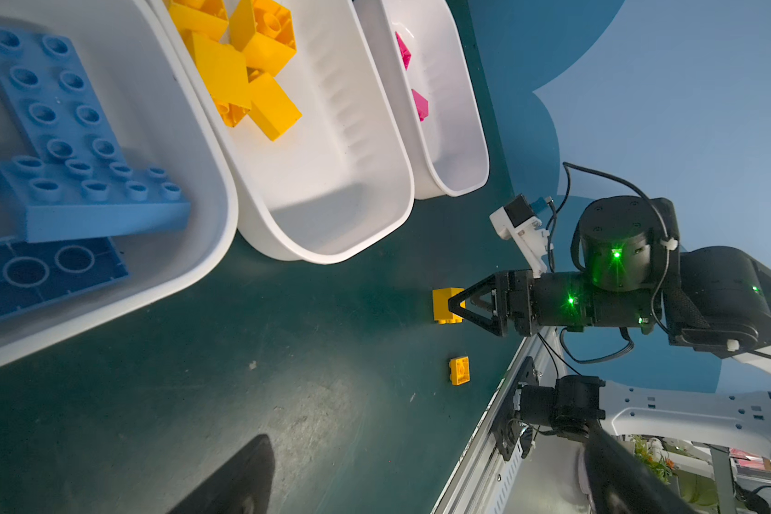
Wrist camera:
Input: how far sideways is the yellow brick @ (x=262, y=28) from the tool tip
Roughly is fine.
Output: Best guess: 0.12 meters to the left.
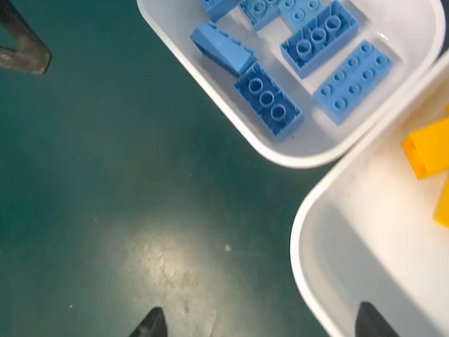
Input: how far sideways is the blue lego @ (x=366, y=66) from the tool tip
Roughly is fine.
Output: Best guess: 0.10 meters to the right.
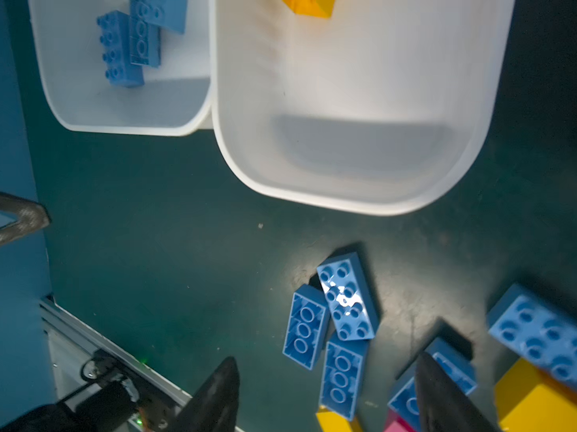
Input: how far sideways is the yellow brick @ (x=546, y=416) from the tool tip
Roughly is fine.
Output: Best guess: 0.14 meters to the right.
